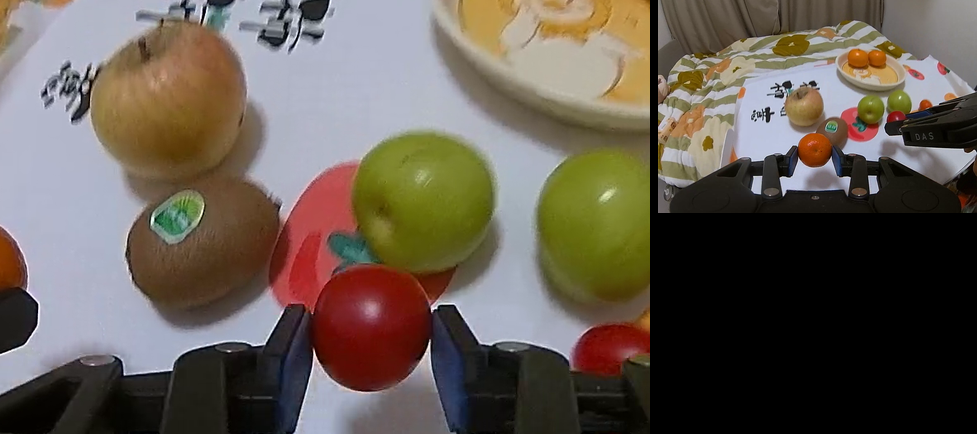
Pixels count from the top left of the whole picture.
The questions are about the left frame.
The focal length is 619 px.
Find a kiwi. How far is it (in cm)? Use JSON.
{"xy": [202, 244], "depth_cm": 22.1}
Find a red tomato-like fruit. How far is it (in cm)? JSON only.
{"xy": [372, 327], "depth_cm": 13.2}
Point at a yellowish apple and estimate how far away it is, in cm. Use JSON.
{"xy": [169, 99], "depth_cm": 23.9}
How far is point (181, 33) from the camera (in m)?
0.25
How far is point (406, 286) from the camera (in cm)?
14.0
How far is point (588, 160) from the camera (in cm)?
21.0
